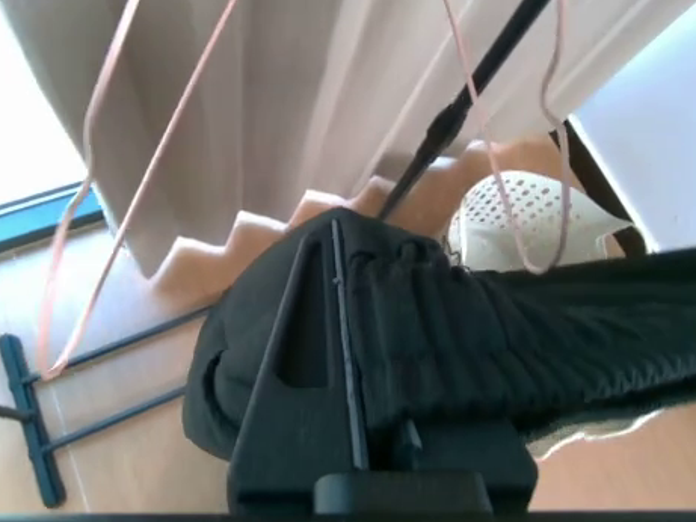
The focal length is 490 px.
- What's the distance to pixel x=583, y=450 from the camera position? A rough figure will do. Say it as you would aloud.
- One hundred thirty-three centimetres
- closer to camera: pixel x=20, y=20 or pixel x=660, y=486?
- Pixel x=20, y=20
- Estimate the depth separation of pixel x=157, y=472 relative to pixel x=183, y=181. A rough figure will do. Say it as you would aloud.
- Sixteen centimetres
- How much distance lies between pixel x=672, y=106 and pixel x=660, y=486, point to point? A rough figure will do. Say it as you would aloud.
- Ninety-nine centimetres
- What's the depth to pixel x=589, y=221? A rough figure will do. Say it as you would aloud.
- One hundred twenty-one centimetres
- how far between pixel x=183, y=181 and pixel x=589, y=221
A rough figure will do. Say it as you would aloud.
- Ninety-four centimetres
- Give the depth of pixel x=672, y=106 relative to the camera. A rough figure will do. Say it as you would aloud.
- One hundred twenty-nine centimetres
